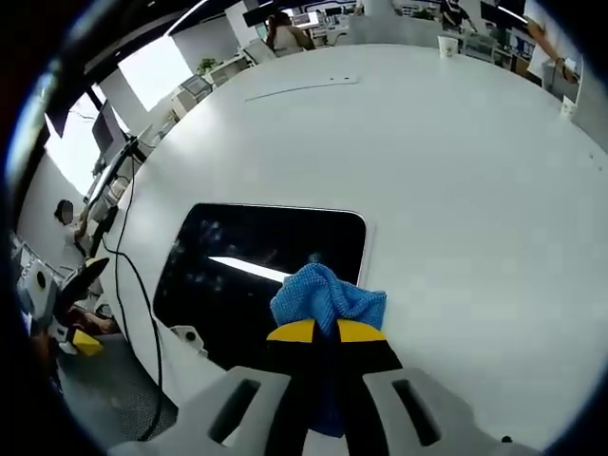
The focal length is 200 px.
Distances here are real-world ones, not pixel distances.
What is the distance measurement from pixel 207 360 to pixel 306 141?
27.3 centimetres

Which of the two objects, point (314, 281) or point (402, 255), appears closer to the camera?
point (314, 281)

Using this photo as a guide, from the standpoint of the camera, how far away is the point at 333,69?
1.318ft

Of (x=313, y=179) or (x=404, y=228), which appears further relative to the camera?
(x=313, y=179)

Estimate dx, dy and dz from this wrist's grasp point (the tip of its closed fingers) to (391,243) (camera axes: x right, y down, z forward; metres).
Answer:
(0.048, -0.046, 0.021)

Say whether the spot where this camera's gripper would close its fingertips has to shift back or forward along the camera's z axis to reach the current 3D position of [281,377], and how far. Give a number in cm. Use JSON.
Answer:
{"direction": "back", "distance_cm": 7.3}

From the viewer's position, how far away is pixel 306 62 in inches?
20.77

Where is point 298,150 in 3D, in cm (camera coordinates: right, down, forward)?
(-2.2, -10.1, 23.6)

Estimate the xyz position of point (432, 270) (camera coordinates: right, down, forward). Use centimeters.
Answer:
(8.7, 2.9, 13.0)

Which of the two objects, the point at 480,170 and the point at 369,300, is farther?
the point at 480,170

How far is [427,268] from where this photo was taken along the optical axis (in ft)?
0.43

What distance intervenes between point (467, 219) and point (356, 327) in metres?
0.14

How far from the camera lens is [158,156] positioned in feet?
1.49

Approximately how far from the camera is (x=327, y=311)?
106 millimetres

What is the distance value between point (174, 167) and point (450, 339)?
0.52 metres

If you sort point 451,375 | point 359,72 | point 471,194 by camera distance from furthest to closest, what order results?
point 359,72 > point 471,194 > point 451,375

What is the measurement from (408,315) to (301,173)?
0.17 m

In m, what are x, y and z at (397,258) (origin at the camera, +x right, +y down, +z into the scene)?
(0.061, 0.021, 0.142)

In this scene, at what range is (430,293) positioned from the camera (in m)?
0.12

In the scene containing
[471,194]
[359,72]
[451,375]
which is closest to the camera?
[451,375]

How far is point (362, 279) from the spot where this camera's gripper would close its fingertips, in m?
0.03

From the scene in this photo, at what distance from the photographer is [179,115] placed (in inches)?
117.60

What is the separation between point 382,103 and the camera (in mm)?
258

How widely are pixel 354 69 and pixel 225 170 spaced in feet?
1.34

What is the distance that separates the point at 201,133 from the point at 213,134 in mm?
70

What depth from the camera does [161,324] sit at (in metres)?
0.16

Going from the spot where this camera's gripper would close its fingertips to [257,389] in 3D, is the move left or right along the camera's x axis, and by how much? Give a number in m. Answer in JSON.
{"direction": "left", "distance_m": 0.032}
